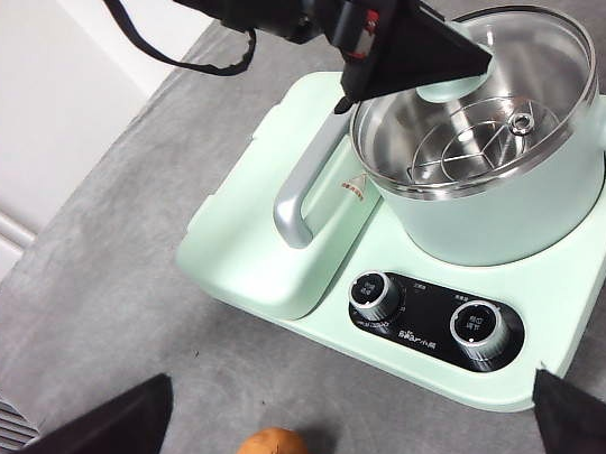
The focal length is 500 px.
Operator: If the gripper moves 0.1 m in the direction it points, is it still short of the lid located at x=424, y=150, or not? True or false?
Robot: true
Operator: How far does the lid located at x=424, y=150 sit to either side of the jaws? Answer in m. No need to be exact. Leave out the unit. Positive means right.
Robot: +0.05
